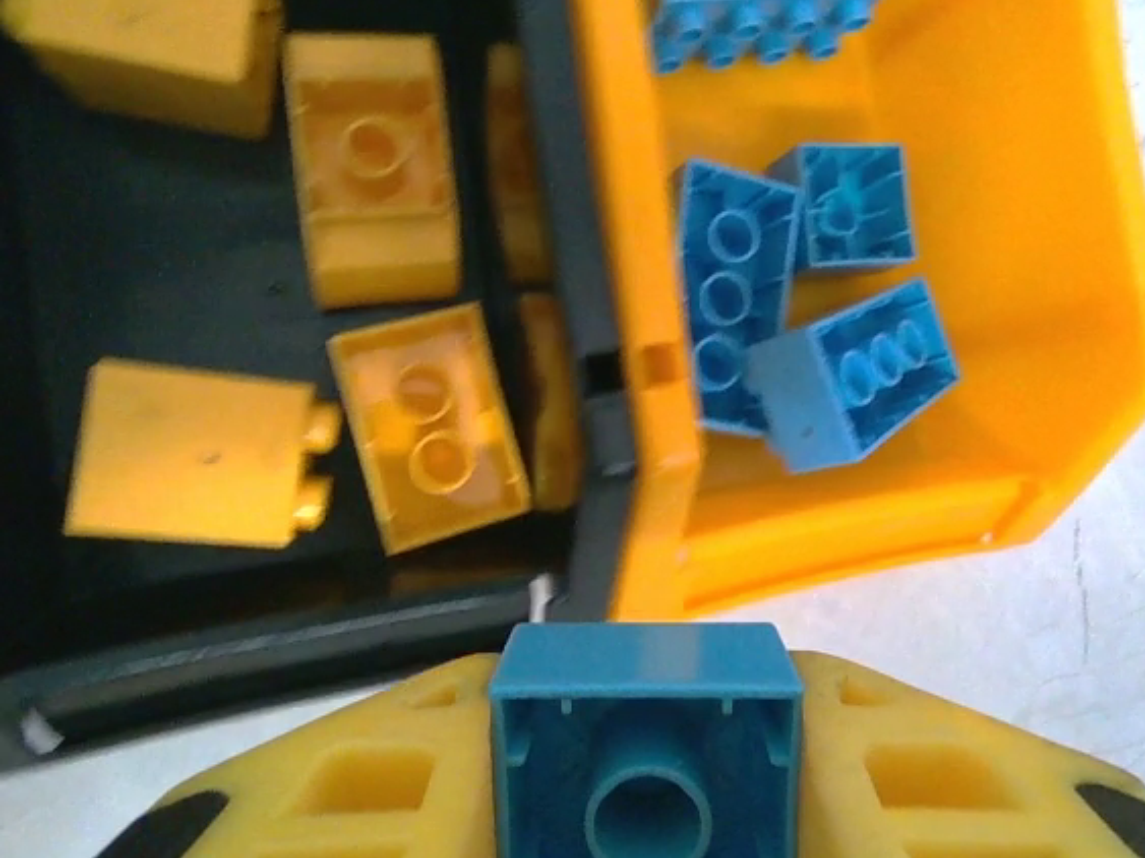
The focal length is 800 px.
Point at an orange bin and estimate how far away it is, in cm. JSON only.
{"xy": [1017, 137], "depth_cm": 18.9}
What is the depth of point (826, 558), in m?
0.187
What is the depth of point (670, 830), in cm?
8.1
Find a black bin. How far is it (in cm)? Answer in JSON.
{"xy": [173, 285], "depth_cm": 18.0}
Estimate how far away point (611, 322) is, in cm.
13.1
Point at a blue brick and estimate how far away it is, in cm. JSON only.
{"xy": [645, 753], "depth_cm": 7.6}
